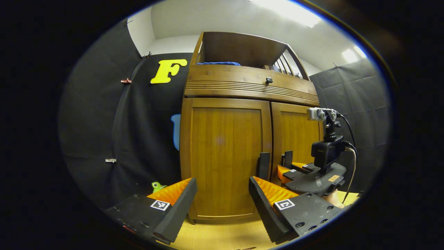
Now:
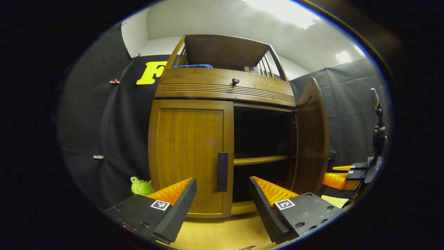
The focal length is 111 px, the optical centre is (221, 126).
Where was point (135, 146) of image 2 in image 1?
[153, 147]
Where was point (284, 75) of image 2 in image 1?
[306, 75]
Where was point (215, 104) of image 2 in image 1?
[252, 103]
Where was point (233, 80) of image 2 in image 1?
[267, 78]
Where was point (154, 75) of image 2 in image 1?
[170, 73]
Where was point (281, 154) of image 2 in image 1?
hidden
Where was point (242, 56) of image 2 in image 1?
[261, 54]
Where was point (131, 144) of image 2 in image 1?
[148, 146]
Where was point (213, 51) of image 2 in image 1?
[232, 49]
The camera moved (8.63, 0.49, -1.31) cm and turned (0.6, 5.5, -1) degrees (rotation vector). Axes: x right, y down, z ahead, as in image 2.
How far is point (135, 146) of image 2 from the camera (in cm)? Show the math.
Same point in image 1: (153, 147)
Lens distortion: too large to triangulate
Depth: about 62.6 cm
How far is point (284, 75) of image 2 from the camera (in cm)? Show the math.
Same point in image 1: (306, 75)
Lens distortion: too large to triangulate
Depth: about 44.6 cm
